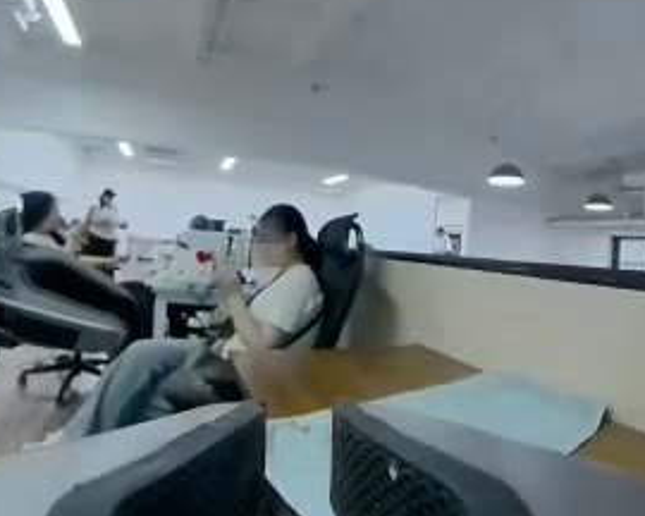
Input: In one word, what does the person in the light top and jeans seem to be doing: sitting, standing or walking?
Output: Sitting
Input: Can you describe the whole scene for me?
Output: This is a bright indoor office with desks, swivel chairs, ceiling lights and a few people. A person in a light top and jeans sits side-on in a dark office chair, with others further back. Closer to the camera, a pale blue sheet of material lies across a brown wooden surface beside a beige partition, and two dark gripper fingers stick up at the bottom.
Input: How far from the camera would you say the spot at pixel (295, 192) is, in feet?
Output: Approx. 16.1 ft.
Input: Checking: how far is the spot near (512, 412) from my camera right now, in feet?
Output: Approx. 2.0 ft.
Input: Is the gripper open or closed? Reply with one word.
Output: Open
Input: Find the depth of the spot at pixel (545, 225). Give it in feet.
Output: Approx. 18.3 ft.
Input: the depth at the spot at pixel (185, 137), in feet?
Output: Approx. 13.5 ft.
